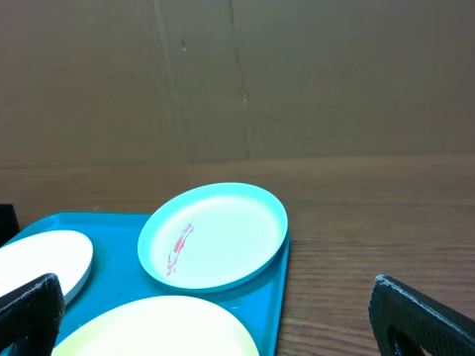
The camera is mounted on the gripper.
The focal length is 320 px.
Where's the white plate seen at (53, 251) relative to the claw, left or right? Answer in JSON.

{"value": "left"}

